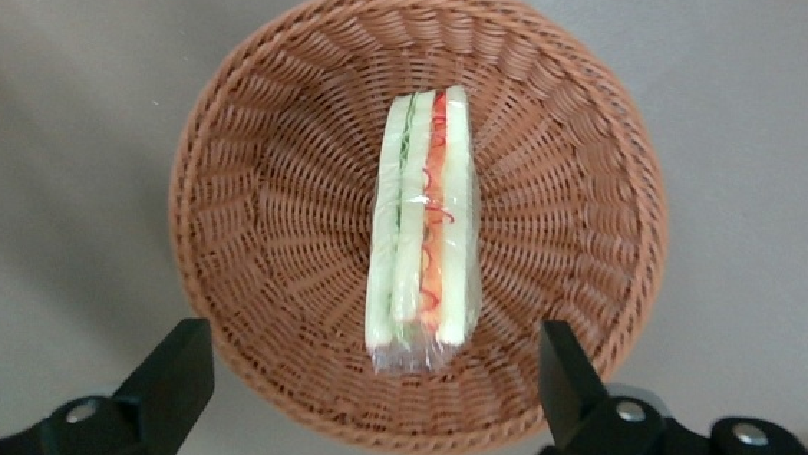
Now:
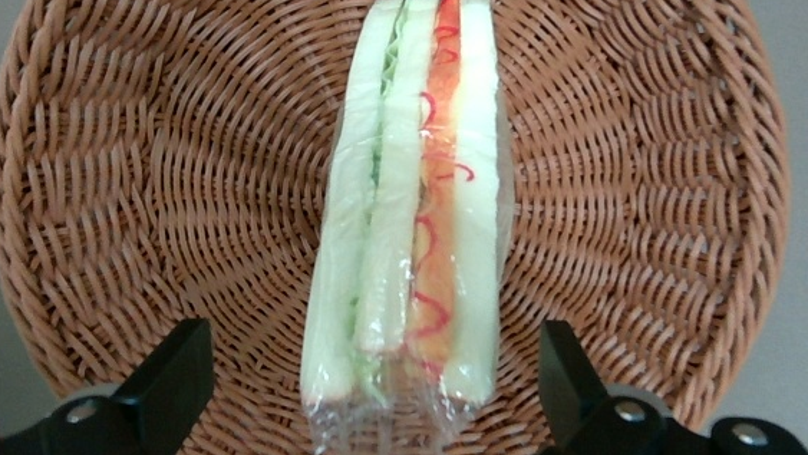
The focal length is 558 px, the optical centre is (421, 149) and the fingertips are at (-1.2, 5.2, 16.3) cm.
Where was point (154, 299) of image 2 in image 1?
[268, 294]
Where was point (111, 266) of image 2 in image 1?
[242, 275]
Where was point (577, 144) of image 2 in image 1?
[536, 179]
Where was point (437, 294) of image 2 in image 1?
[433, 289]
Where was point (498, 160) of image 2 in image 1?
[468, 209]
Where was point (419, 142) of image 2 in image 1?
[422, 202]
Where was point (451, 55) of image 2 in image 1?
[441, 140]
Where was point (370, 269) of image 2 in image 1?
[397, 278]
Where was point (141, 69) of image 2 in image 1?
[250, 150]
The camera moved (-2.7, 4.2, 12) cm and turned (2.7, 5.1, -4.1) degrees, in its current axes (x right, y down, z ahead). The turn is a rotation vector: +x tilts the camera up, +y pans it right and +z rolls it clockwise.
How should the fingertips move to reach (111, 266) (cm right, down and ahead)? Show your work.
Match in image 1: (242, 275)
Lens distortion: small
Corrected for the turn = (242, 275) rotated by (-2.7, -5.1, 4.1) degrees = (173, 292)
Parallax in x = 173 - 111 = 62 px
Pixels from centre = 173 - 421 = -248 px
Depth = (focal length × move right - pixels from centre × move ahead) / parallax = (558 × (-2.7) - (-248) × 12) / 62 = (-1506.6 - (-2976)) / 62 = 1469.4 / 62 = 23.7 cm
Right of the camera = (x - centre x) × depth / focal length = (111 - 421) × 23.7 / 558 = -13.2 cm
Down from the camera = (y - centre y) × depth / focal length = (266 - 149) × 23.7 / 558 = 5.0 cm
From the fingertips = (right, down, depth) - fingertips = (-13.2, 5.0, 23.7) - (-1.2, 5.2, 16.3) = (-12.0, -0.2, 7.4) cm
Between the fingers? no
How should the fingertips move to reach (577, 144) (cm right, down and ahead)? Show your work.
Match in image 1: (536, 179)
Lens distortion: small
Corrected for the turn = (536, 179) rotated by (-2.7, -5.1, 4.1) degrees = (482, 211)
Parallax in x = 482 - 577 = -95 px
Pixels from centre = 482 - 421 = 61 px
Depth = (focal length × move right - pixels from centre × move ahead) / parallax = (558 × (-2.7) - 61 × 12) / (-95) = (-1506.6 - 732) / (-95) = -2238.6 / (-95) = 23.6 cm
Right of the camera = (x - centre x) × depth / focal length = (577 - 421) × 23.6 / 558 = 6.6 cm
Down from the camera = (y - centre y) × depth / focal length = (144 - 149) × 23.6 / 558 = -0.2 cm
From the fingertips = (right, down, depth) - fingertips = (6.6, -0.2, 23.6) - (-1.2, 5.2, 16.3) = (7.8, -5.4, 7.3) cm
Between the fingers? no
